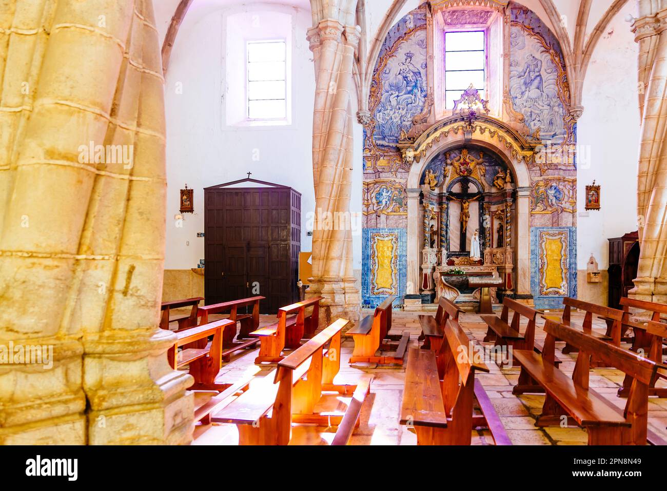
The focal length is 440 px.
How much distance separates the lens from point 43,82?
2029mm

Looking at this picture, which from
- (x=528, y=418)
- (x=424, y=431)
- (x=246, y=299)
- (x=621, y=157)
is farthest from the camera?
(x=621, y=157)

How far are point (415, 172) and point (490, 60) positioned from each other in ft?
12.7

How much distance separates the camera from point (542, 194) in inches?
468

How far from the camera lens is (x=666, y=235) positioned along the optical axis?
22.1 ft

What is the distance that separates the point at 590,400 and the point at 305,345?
1956mm

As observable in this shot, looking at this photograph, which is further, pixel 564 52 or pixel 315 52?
pixel 564 52

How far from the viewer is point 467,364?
2.73 m

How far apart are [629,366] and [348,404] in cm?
208

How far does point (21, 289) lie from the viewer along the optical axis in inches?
74.8

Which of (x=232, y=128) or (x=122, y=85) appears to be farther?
(x=232, y=128)

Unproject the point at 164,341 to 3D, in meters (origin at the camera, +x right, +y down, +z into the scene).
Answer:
(-0.86, 0.49, 2.28)

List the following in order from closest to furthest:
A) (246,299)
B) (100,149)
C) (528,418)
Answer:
(100,149), (528,418), (246,299)

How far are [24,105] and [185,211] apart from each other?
10373 mm

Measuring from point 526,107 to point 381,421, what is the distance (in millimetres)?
11163

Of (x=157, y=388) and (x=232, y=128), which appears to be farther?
(x=232, y=128)

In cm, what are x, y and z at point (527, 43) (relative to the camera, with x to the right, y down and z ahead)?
(533, -555, 1218)

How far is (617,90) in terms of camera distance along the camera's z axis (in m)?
11.9

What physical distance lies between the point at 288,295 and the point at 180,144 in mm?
5265

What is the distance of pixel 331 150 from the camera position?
7.15 meters

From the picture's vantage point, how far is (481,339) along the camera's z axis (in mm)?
7293

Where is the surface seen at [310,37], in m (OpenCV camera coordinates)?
(-0.39, -3.43, 7.33)

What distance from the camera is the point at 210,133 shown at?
40.4ft
